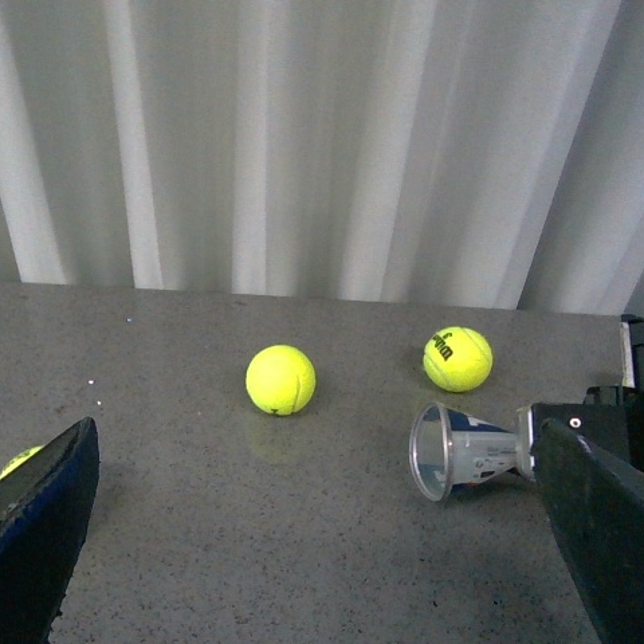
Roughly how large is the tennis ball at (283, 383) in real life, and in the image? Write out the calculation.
Real size: about 6.6 cm
Opposite edges: (255, 355), (305, 405)
Apparent size = sqrt((305 - 255)^2 + (405 - 355)^2) = 71 px
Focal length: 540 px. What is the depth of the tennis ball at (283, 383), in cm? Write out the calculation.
Depth = focal length * real size / apparent size = 540 * 6.6 / 71 = 50.2 cm
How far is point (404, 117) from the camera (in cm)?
60.0
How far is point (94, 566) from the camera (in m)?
0.380
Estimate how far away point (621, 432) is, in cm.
29.7
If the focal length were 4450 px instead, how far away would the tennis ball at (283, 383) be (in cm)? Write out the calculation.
Depth = focal length * real size / apparent size = 4450 * 6.6 / 71 = 413.7 cm
